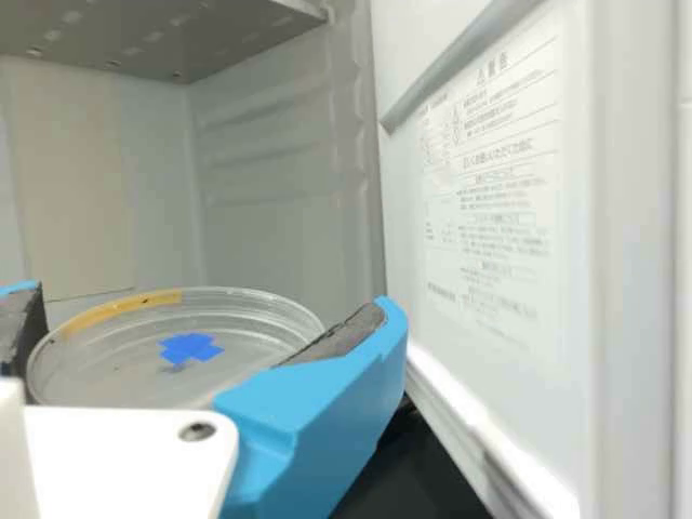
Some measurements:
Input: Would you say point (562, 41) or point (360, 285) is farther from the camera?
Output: point (360, 285)
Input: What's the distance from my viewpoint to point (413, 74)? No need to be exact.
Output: 28 cm
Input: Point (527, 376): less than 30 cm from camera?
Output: yes
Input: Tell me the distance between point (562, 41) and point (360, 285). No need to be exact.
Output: 29 cm
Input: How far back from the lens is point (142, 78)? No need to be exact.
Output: 52 cm
